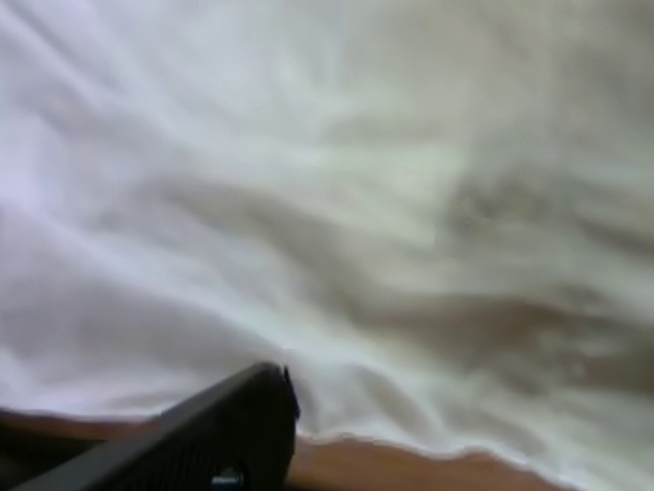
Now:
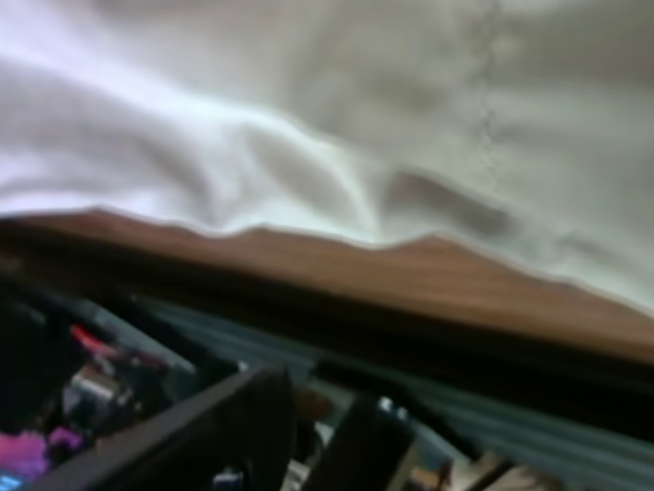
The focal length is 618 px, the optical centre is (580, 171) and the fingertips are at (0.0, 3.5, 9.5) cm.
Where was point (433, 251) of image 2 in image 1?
[480, 464]
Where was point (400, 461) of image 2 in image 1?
out of view
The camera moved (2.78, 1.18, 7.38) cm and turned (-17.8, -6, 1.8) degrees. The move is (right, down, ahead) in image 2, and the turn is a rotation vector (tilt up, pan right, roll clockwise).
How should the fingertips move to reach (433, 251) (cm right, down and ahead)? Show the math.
Same point in image 1: (480, 464)
Lens distortion: small
With the camera's turn undone = (480, 464) rotated by (17.8, 6, -1.8) degrees = (557, 253)
Disparity in x = 557 - 433 = 124 px
Pixels from centre = 557 - 580 = -23 px
Depth = (focal length * move right - pixels from centre * move ahead) / disparity = (618 * 2.78 - (-23) * 7.38) / 124 = (1718.04 - (-169.74)) / 124 = 1887.78 / 124 = 15.2 cm
Right of the camera = (x - centre x) * depth / focal length = (433 - 580) * 15.2 / 618 = -3.6 cm
Down from the camera = (y - centre y) * depth / focal length = (251 - 171) * 15.2 / 618 = 2.0 cm
From the fingertips = (right, down, depth) - fingertips = (-3.6, 2.0, 15.2) - (0.0, 3.5, 9.5) = (-3.6, -1.5, 5.7) cm
If I closed now, would that point be between the fingertips? no
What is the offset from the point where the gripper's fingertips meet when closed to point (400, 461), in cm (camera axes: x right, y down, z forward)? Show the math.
Same point in image 1: out of view, so can't triangulate
Estimated depth: about 20.3 cm
Right of the camera = (x - centre x) * depth / focal length = (400 - 580) * 20.3 / 618 = -5.9 cm
Down from the camera = (y - centre y) * depth / focal length = (461 - 171) * 20.3 / 618 = 9.5 cm
From the fingertips = (right, down, depth) - fingertips = (-5.9, 9.5, 20.3) - (0.0, 3.5, 9.5) = (-5.9, 6.0, 10.8) cm
If I closed now, would that point be between the fingertips? no
